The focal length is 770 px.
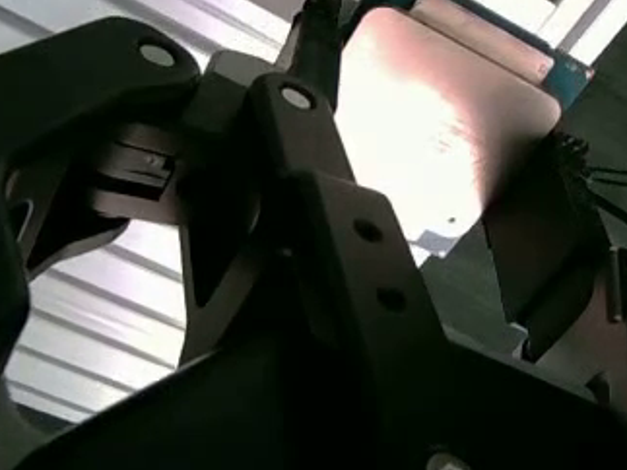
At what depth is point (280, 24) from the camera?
0.400 metres

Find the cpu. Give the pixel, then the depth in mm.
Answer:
[435,109], 139 mm

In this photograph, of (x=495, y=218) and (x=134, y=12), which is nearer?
(x=495, y=218)

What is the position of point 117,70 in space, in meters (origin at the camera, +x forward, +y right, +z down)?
(0.099, -0.025, -0.021)

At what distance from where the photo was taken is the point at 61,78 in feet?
0.305

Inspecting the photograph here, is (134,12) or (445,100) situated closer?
(445,100)

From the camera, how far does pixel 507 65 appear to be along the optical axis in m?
0.134

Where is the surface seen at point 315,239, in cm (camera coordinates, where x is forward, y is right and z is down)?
(8.2, 0.0, 0.0)

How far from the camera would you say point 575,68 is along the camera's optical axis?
0.444 ft

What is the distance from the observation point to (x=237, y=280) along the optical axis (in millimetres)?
96

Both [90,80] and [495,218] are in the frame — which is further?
[495,218]

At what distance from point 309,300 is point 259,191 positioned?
0.022 meters

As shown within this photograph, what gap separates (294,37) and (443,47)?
2.6 centimetres

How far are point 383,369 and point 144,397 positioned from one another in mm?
21

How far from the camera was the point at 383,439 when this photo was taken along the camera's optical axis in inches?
2.53

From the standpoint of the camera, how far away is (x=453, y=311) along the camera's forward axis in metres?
1.695

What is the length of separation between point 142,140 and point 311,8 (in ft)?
0.167

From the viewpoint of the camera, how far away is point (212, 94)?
0.360 ft
